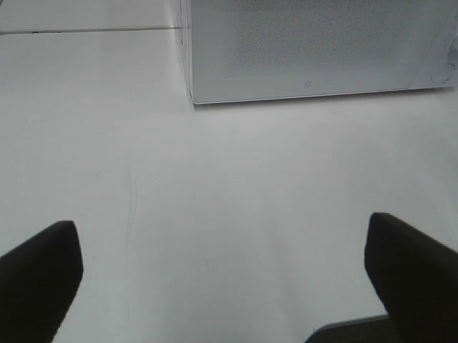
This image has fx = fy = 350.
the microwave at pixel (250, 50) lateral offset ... 4 cm right
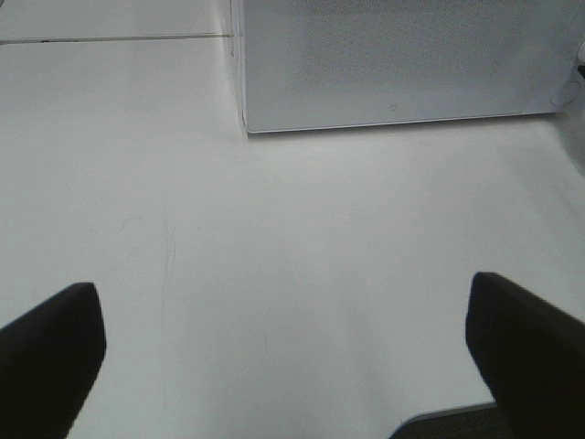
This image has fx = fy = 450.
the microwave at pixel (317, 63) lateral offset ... 3 cm right
